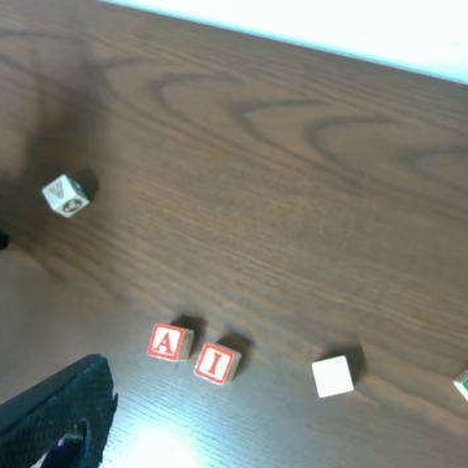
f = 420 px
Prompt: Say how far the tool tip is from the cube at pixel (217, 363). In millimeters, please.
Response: Around 308 mm.

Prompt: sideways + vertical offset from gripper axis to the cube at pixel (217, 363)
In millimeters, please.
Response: Left by 67 mm / down by 197 mm.

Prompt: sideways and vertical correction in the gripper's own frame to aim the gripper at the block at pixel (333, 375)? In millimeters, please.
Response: Right by 37 mm / down by 196 mm.

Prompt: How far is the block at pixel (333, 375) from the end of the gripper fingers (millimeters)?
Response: Around 292 mm.

